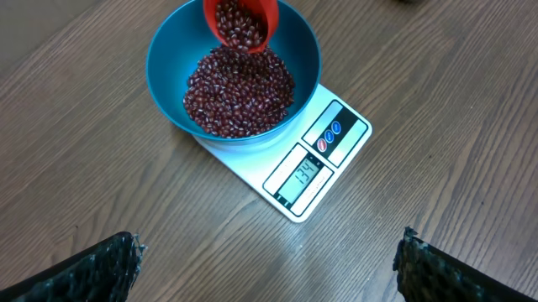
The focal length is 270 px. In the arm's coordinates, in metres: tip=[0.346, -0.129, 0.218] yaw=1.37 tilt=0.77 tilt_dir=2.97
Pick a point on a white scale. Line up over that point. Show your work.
White scale: pixel (290, 163)
Spot straight below the gripper: (273, 242)
Gap right in the image ≈ 0.019 m
Gap up in the image ≈ 0.087 m
Image right, in the arm's axes = (cos(yaw), sin(yaw)) = (cos(1.37), sin(1.37)) = (0.199, 0.980)
Image up, in the arm's axes = (-sin(yaw), cos(yaw)) = (-0.980, 0.199)
Move = gap right * image right + gap up * image up = 0.019 * (0.199, 0.980) + 0.087 * (-0.980, 0.199) = (-0.081, 0.036) m
Goal = tip + move = (0.346, -0.129) + (-0.081, 0.036) = (0.265, -0.093) m
Distance to move = sqrt((-0.081)^2 + 0.036^2) = 0.089 m
Lined up before the move (within 0.02 m)? 0.089 >= 0.02, so no
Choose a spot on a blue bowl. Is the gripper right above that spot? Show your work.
Blue bowl: pixel (183, 41)
Spot straight below the gripper: (273, 242)
Gap right in the image ≈ -0.100 m
Gap up in the image ≈ 0.208 m
Image right, in the arm's axes = (cos(yaw), sin(yaw)) = (cos(1.37), sin(1.37)) = (0.199, 0.980)
Image up, in the arm's axes = (-sin(yaw), cos(yaw)) = (-0.980, 0.199)
Move = gap right * image right + gap up * image up = -0.100 * (0.199, 0.980) + 0.208 * (-0.980, 0.199) = (-0.224, -0.057) m
Goal = tip + move = (0.346, -0.129) + (-0.224, -0.057) = (0.122, -0.186) m
Distance to move = sqrt((-0.224)^2 + (-0.057)^2) = 0.231 m
Lined up (within 0.02 m)? 0.231 >= 0.02, so no
